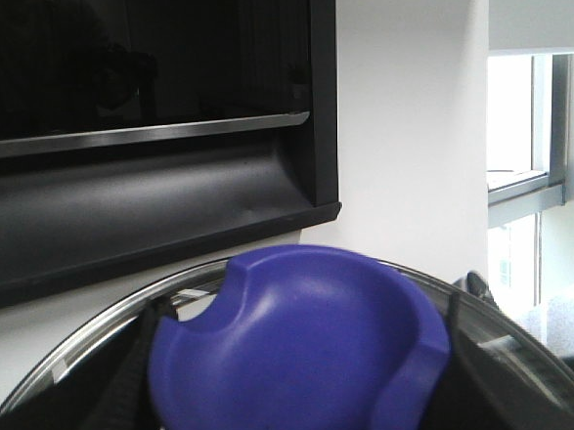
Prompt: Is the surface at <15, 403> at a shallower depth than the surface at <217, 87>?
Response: Yes

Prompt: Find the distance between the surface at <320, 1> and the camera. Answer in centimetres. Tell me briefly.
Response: I'd estimate 48.6 cm.

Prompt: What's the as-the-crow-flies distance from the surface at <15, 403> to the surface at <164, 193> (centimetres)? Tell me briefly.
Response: Best guess: 34.1 cm.

